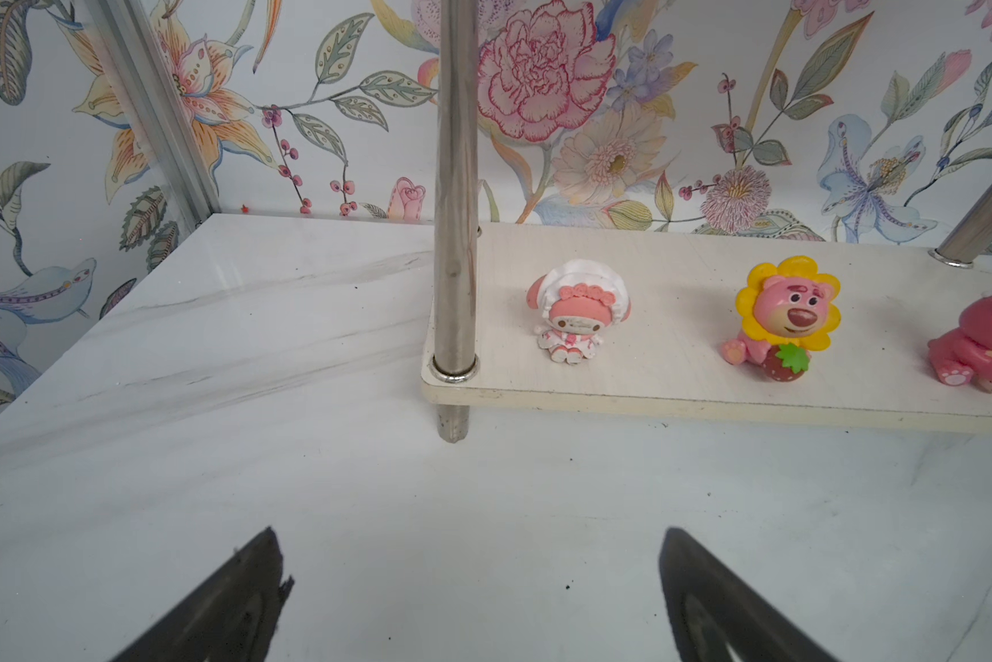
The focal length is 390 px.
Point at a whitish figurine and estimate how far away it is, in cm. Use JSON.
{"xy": [582, 298], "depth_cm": 21.2}
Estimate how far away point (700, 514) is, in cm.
24.6
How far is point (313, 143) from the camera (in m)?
0.49
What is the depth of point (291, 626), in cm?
19.8
